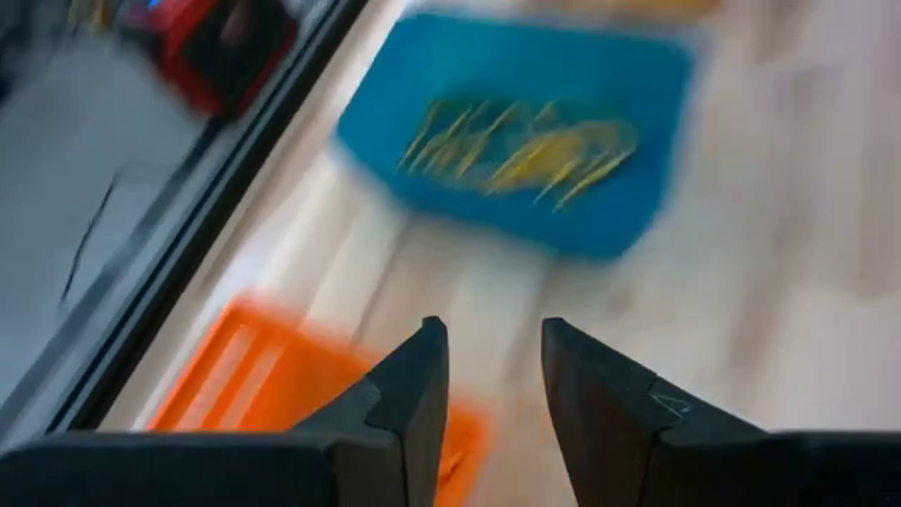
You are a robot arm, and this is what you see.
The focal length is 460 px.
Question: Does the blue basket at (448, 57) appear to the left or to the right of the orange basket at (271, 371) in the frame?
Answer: Right

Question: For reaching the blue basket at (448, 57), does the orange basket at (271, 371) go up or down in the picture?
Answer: Up

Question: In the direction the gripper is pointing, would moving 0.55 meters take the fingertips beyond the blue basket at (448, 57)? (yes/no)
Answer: Yes

